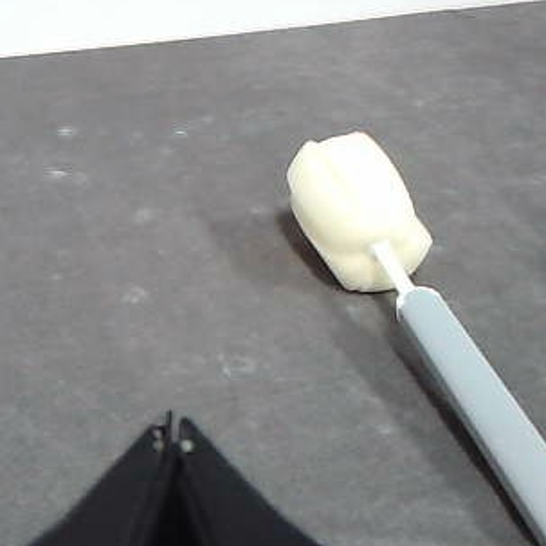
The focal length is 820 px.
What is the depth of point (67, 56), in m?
0.720
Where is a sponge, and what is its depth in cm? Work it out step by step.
Position in the image: (352, 206)
Opposite edges: (306, 237), (404, 188)
Span in the image = sqrt((404 - 306)^2 + (237 - 188)^2) = 110 px
Real span: about 5.1 cm
Distance = focal length * real span / span in the image = 820 * 5.1 / 110 = 38.0 cm
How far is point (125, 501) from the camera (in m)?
0.100
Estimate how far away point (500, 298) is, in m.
0.385
